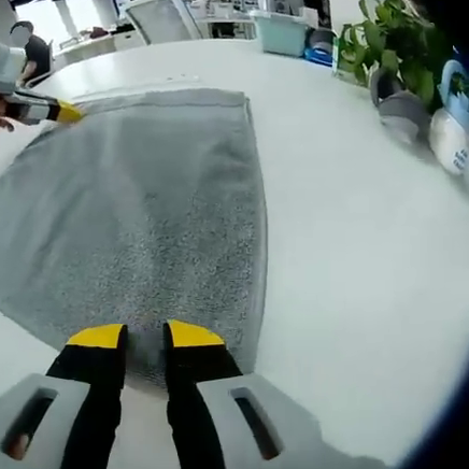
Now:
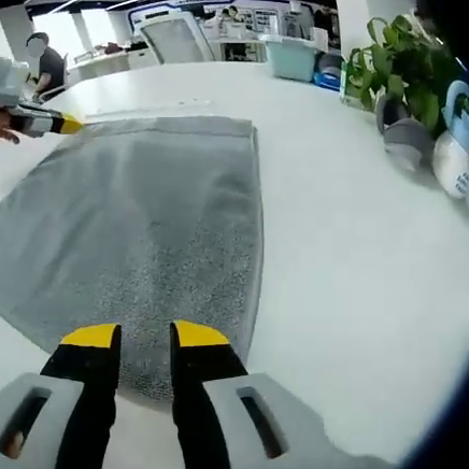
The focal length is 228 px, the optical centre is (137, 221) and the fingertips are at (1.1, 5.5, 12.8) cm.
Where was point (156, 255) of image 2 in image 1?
[152, 229]
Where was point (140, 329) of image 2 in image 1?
[141, 310]
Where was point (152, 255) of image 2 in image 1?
[148, 229]
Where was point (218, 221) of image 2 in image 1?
[214, 191]
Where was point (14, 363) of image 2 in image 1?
[12, 355]
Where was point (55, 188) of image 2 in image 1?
[44, 170]
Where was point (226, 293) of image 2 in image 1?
[232, 264]
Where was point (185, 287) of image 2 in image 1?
[187, 260]
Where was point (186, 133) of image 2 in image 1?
[176, 106]
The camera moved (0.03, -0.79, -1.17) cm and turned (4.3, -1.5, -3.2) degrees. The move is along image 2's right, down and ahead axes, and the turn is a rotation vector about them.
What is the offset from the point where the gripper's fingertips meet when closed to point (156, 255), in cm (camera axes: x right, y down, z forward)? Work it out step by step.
In image 1: (152, 229)
Lens distortion: small
Without the rotation = (152, 229) rotated by (-4.3, 1.5, 3.2) degrees = (157, 247)
Parallax in y = 247 − 255 = -8 px, too small to triangulate
Depth ≈ 17.8 cm
Right of the camera = (x − centre x) × depth / focal length = (156 − 137) × 17.8 / 228 = 1.5 cm
Down from the camera = (y − centre y) × depth / focal length = (255 − 221) × 17.8 / 228 = 2.7 cm
Offset = (right, down, depth) − fingertips = (1.5, 2.7, 17.8) − (1.1, 5.5, 12.8) = (0.4, -2.8, 5.0) cm
Would the fingertips close on that exact spot? no
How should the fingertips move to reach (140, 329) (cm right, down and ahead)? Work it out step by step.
In image 1: (141, 310)
Lens distortion: small
Without the rotation = (141, 310) rotated by (-4.3, 1.5, 3.2) degrees = (142, 331)
Parallax in x = 142 − 140 = 2 px, too small to triangulate
Depth ≈ 14.0 cm
Right of the camera ≈ 0.2 cm
Down from the camera ≈ 7.2 cm
Offset = (right, down, depth) − fingertips = (0.2, 7.2, 14.0) − (1.1, 5.5, 12.8) = (-0.9, 1.7, 1.2) cm
Would the fingertips close on that exact spot? maybe
